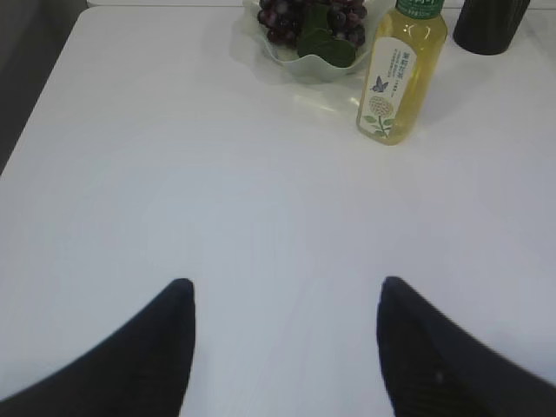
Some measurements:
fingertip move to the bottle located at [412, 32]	0.110 m right, 0.070 m up and 0.292 m forward.
